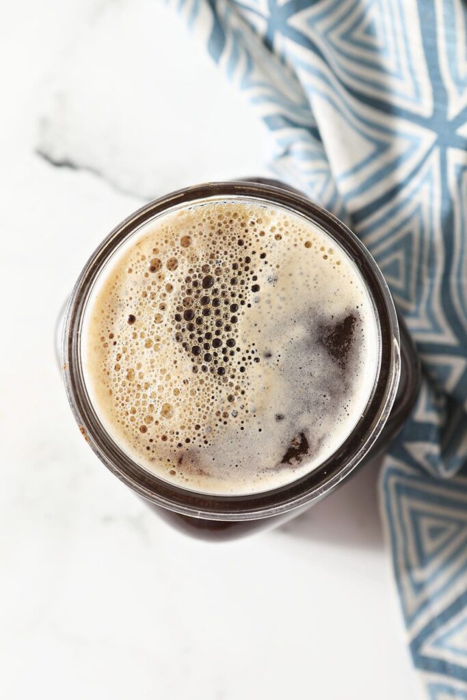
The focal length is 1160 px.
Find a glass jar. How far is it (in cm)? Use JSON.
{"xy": [308, 486], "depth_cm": 27.9}
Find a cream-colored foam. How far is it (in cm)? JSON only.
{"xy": [256, 340], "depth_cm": 28.3}
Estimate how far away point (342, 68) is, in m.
0.33
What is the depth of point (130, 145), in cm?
34.7
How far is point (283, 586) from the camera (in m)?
0.35
